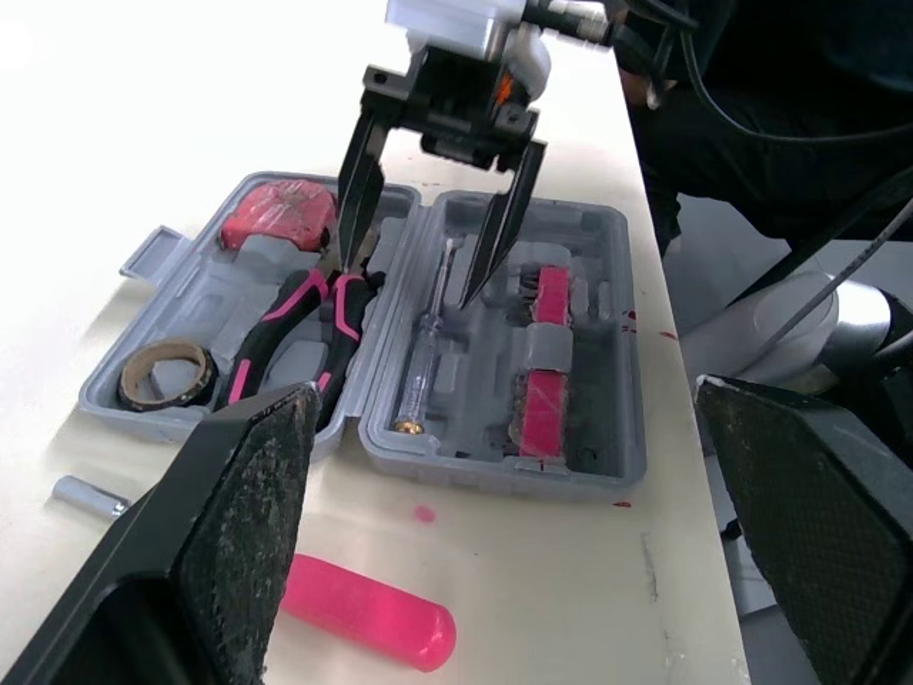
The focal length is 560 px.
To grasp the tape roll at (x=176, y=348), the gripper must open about 3.9 cm.
